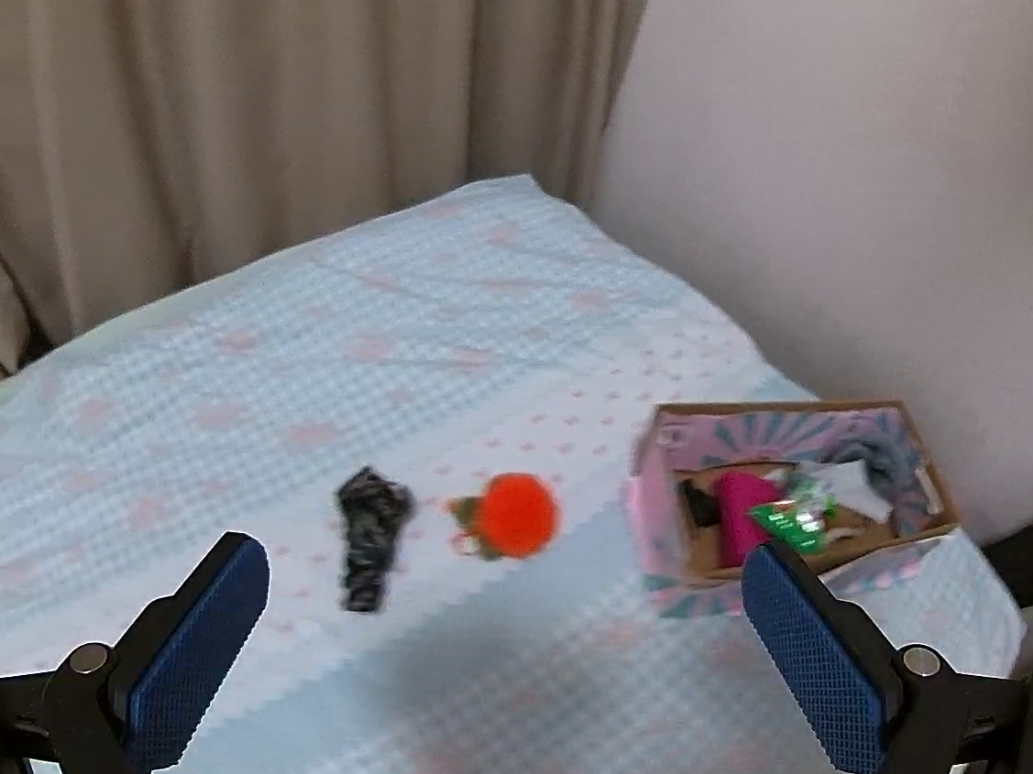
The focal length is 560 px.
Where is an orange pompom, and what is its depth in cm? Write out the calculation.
Location: (514, 519)
Edge pixels: (482, 493), (552, 536)
Size in the image = sqrt((552 - 482)^2 + (536 - 493)^2) = 82 px
Real size: about 7.9 cm
Depth = focal length * real size / size in the image = 560 * 7.9 / 82 = 54.0 cm
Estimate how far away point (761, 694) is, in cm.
43.0
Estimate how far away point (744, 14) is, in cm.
61.2
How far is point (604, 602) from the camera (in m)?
0.503
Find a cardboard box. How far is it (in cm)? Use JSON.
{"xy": [687, 441], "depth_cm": 54.6}
